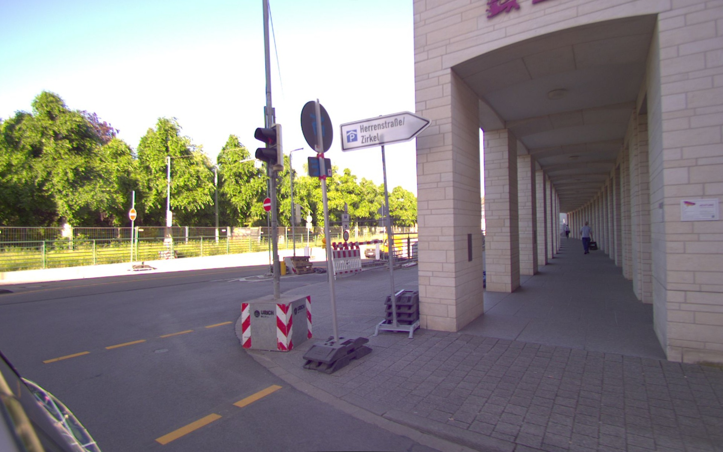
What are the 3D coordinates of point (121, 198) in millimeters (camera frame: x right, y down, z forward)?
(-20769, -2230, 33217)

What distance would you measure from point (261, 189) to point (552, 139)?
2857 cm

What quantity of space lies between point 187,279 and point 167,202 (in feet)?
47.8

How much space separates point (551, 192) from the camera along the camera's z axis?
17.7m

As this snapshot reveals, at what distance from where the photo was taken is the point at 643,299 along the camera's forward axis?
7.17 metres

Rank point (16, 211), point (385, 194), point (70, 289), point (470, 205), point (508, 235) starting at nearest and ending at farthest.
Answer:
point (470, 205), point (508, 235), point (70, 289), point (16, 211), point (385, 194)

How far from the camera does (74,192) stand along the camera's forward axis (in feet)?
75.1

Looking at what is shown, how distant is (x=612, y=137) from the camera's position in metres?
10.0

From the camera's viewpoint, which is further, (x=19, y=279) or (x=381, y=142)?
(x=19, y=279)

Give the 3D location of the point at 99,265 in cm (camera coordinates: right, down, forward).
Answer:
(-1305, 200, 1909)

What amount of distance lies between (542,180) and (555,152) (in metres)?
3.25

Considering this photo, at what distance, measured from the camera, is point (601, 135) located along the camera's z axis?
9846mm

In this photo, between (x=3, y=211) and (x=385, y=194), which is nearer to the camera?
(x=3, y=211)

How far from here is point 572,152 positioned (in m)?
11.6

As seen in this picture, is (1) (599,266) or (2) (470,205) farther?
(1) (599,266)

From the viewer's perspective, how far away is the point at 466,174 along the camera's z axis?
18.4 ft

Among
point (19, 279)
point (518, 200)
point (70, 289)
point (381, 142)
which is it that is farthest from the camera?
point (19, 279)

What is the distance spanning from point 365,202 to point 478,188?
161 ft

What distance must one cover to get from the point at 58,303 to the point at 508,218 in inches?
456

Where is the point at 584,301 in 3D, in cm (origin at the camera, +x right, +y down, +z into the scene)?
(446, 145, 732)

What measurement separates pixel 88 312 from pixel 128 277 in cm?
1197

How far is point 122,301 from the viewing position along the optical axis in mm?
9953

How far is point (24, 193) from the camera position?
2644 cm
